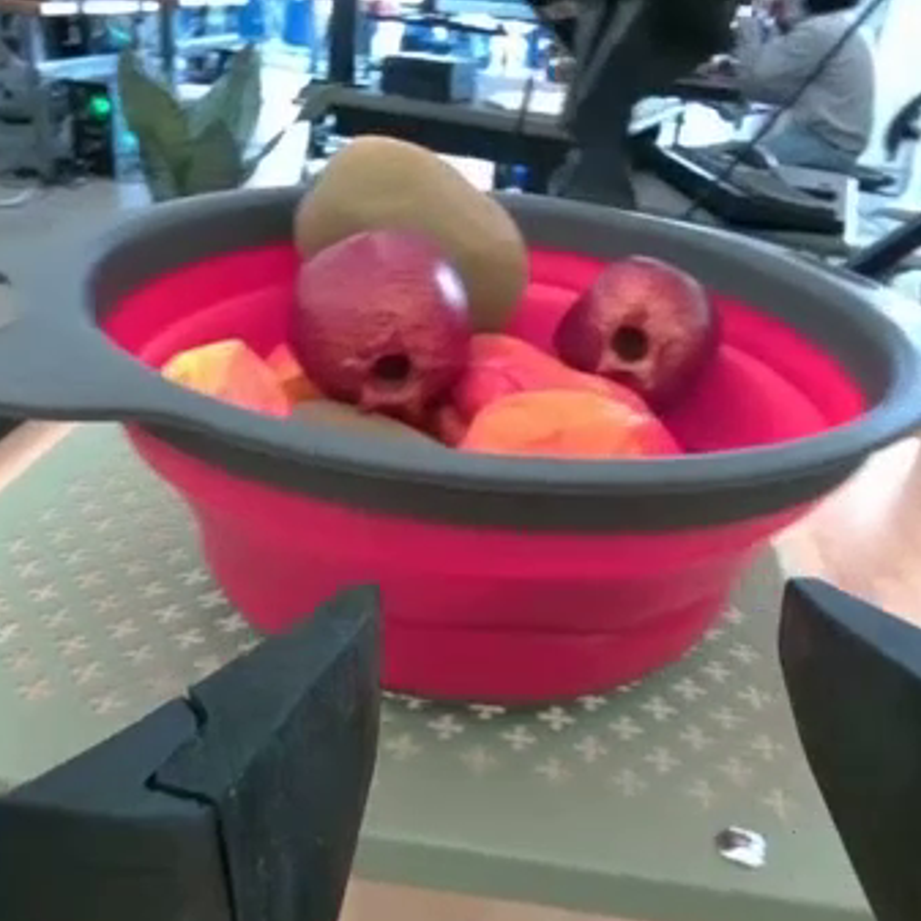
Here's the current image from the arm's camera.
whats the distance to the red collapsible bowl near (517, 547) from the gripper fingers
(Unit: mm)
About 35 millimetres
